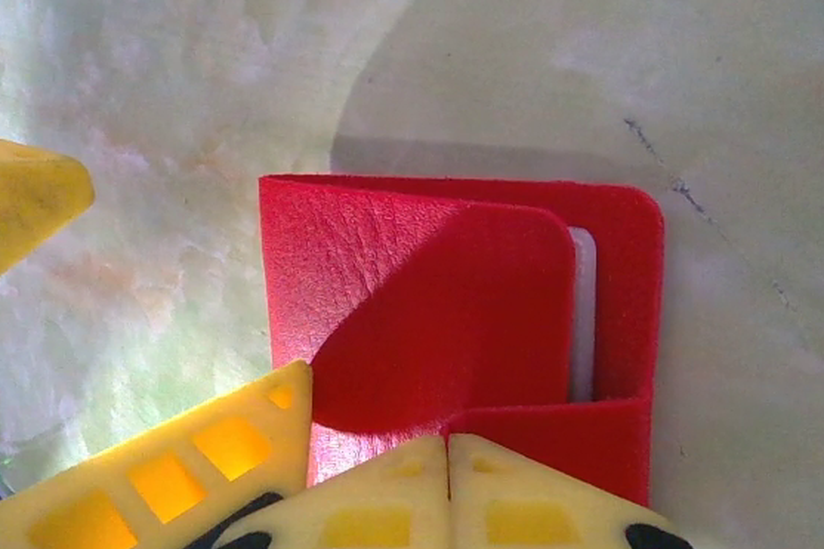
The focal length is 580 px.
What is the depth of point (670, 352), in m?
0.090
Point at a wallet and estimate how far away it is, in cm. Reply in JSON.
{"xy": [438, 305], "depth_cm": 9.7}
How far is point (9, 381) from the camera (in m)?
0.265
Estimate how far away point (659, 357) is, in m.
0.091
